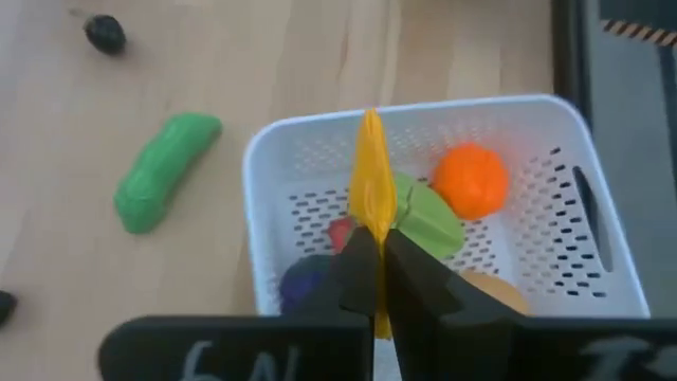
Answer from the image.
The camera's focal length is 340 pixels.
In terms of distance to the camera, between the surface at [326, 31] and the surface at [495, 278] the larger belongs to the surface at [326, 31].
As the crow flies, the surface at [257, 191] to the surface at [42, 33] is 9 inches.
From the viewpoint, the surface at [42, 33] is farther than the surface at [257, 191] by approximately 3 inches.
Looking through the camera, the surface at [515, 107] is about 8 inches away.
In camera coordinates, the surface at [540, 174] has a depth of 9 inches.
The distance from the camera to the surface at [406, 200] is 8 inches.
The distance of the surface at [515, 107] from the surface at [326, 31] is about 6 inches.
